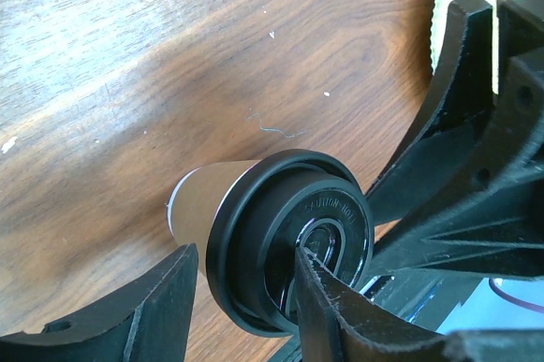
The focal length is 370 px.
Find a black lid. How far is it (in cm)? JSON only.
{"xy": [299, 197], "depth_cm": 14.4}
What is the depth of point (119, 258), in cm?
21.5
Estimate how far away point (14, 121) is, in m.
0.177
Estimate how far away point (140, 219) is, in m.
0.219
